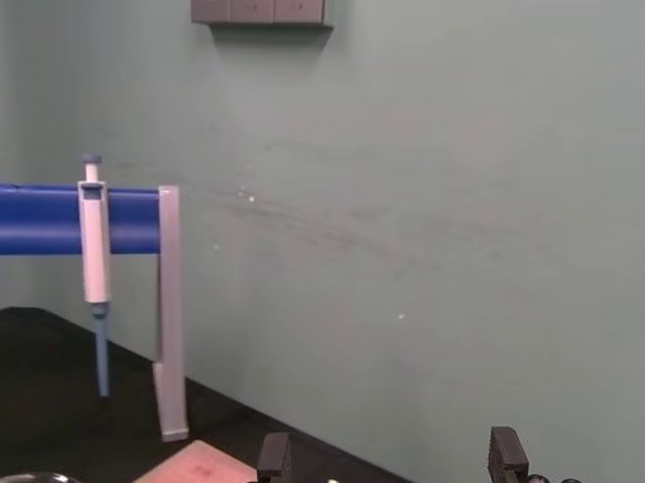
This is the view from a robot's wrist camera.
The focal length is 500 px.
Q: Depth of point <481, 437> from the viewer? I need it in centimetres.
A: 76.7
Q: Let me check the distance from point <0, 411> to point <71, 261>. I need it in centimetres.
A: 75.1
Q: Check if point <71, 261> is closer to camera than point <494, 327>. Return a boolean.
A: False
Q: Of point <127, 296> and point <285, 425>, which has the smaller depth?
A: point <285, 425>
Q: What depth would a depth sensor at the camera report for point <423, 57>? I need it in centimetres.
A: 71.4
Q: Compute the norm of the vector from point <285, 425> to point <423, 57>. I need it in centimetres.
A: 53.1
Q: Can you tell how far point <0, 411> is from the camera? I need it in centimetres.
A: 59.5
